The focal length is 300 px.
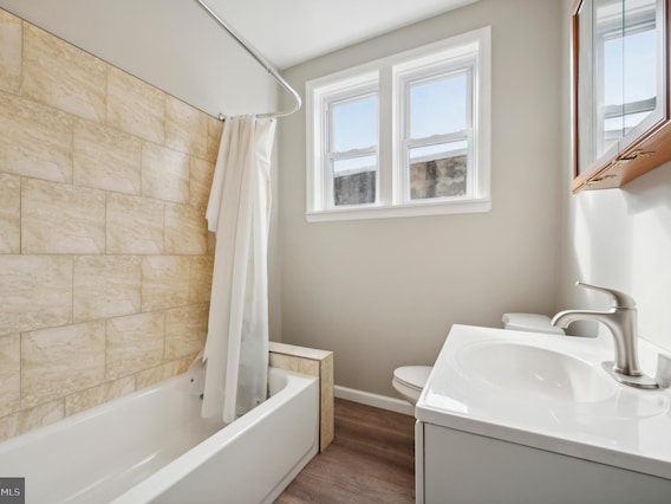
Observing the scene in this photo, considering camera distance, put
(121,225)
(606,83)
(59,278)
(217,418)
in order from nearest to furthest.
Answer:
(606,83) → (59,278) → (121,225) → (217,418)

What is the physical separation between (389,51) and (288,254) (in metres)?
1.67

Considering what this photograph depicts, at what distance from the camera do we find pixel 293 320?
2.48m

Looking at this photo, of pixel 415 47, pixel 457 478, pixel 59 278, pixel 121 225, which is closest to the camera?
pixel 457 478

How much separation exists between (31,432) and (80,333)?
37cm

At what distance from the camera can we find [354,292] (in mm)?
2230

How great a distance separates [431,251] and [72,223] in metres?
1.90

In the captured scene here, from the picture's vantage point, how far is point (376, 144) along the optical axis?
2286mm

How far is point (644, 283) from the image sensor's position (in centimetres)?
90

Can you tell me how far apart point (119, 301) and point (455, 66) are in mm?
2436

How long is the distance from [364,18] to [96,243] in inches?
81.5

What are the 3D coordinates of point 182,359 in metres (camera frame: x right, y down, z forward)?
(-0.88, 0.61, 1.68)

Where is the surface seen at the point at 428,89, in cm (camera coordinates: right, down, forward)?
(65, -115, 217)

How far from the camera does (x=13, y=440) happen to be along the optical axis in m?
1.03

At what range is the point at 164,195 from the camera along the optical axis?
1.59m

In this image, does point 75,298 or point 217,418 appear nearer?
point 75,298

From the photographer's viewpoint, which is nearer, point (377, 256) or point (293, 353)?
point (293, 353)

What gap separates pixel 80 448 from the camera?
3.87ft

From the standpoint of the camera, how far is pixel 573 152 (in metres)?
1.16

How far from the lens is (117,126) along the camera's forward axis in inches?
53.8

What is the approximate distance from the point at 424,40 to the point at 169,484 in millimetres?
2633

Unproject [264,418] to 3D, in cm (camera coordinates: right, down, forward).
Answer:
(-30, 70, 125)

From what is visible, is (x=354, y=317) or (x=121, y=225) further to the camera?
(x=354, y=317)
